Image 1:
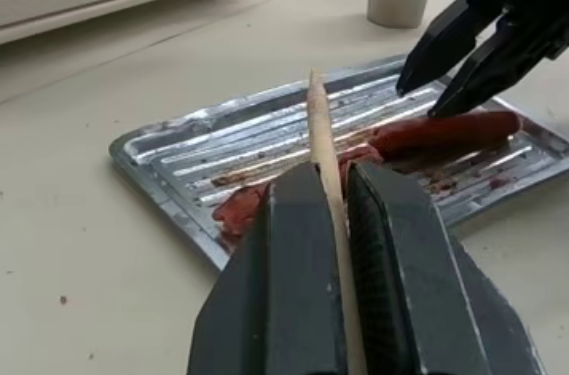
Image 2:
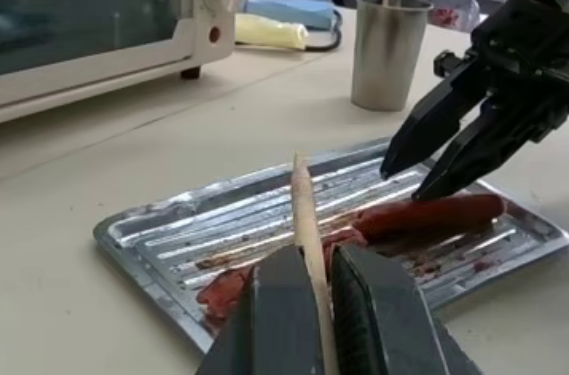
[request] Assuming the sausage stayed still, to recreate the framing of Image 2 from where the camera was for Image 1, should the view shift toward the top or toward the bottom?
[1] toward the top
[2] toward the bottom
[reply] [1]
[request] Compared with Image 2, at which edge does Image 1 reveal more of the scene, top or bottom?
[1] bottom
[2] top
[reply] [1]
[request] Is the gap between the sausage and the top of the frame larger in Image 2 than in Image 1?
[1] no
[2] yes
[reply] [2]
